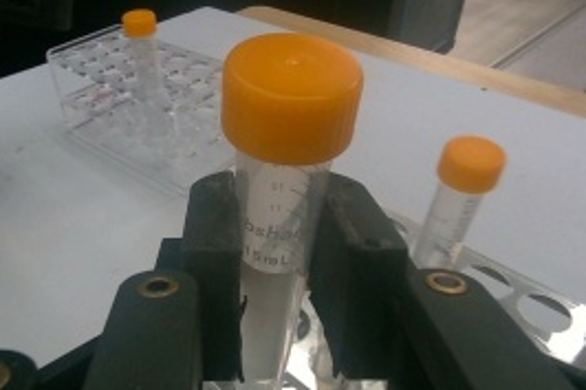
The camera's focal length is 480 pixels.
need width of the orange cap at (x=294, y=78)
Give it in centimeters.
I'd estimate 2.1 cm.
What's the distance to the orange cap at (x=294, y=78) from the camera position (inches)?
Roughly 2.9 in from the viewpoint.
